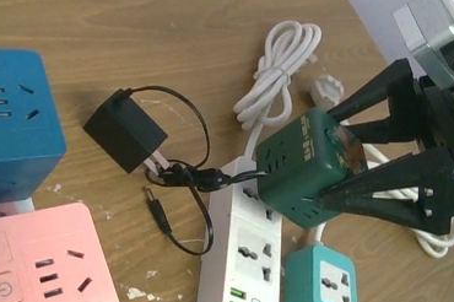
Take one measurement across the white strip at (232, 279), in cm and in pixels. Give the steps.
True size ≈ 5.8 cm
Edge pixels: (198, 278), (279, 281)
Size in the image = √((279 − 198)² + (281 − 278)²) = 81 px
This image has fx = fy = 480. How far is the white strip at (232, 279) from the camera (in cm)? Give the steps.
Depth = focal length × true size ÷ size in the image = 480 × 5.8 ÷ 81 = 34.4 cm
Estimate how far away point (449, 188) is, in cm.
27.0
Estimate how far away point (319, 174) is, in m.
0.30
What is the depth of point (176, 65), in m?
0.43
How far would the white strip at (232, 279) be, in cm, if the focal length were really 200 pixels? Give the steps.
Depth = focal length × true size ÷ size in the image = 200 × 5.8 ÷ 81 = 14.3 cm
